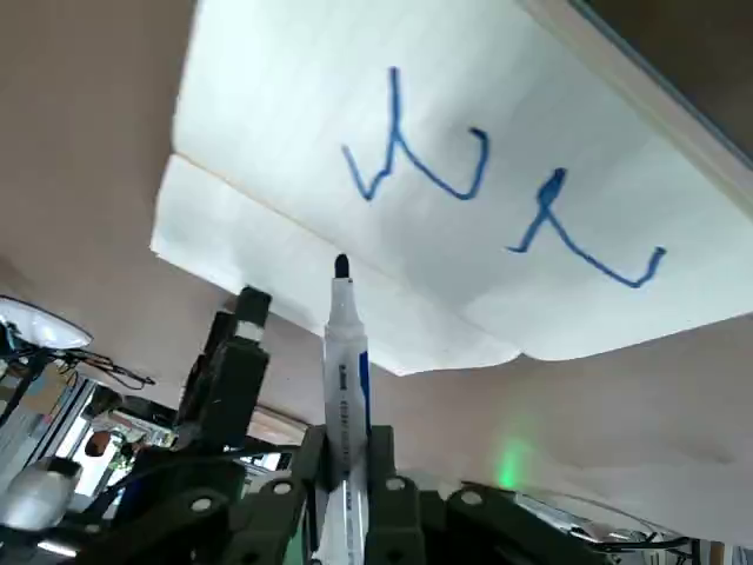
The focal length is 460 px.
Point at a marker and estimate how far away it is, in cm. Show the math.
Pixel: (346, 358)
Endpoints: (325, 409), (369, 409)
Apparent span = 369 - 325 = 44 px
Real span ≈ 1.3 cm
Depth = focal length * real span / apparent span = 460 * 1.3 / 44 = 13.6 cm
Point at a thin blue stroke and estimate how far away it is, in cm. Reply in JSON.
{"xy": [550, 188], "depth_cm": 15.1}
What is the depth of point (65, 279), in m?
0.471
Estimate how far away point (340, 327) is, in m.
0.136
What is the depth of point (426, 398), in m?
0.435
